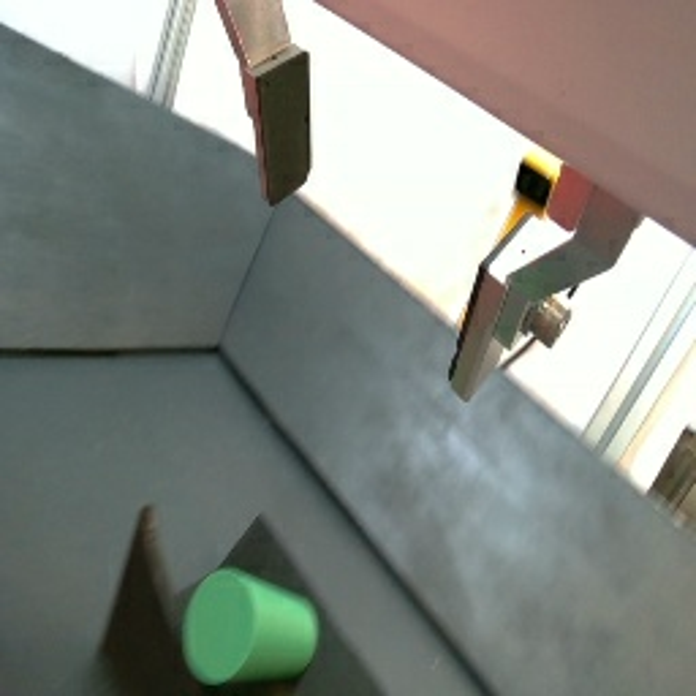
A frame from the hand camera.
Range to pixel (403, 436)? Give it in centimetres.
43.1 centimetres
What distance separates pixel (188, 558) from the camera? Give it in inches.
11.4 inches
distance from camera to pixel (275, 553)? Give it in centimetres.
28.5 centimetres
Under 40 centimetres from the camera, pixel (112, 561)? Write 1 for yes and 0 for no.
1
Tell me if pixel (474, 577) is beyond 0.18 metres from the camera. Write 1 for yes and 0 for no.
1
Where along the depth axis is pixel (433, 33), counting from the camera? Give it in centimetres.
6.9 centimetres
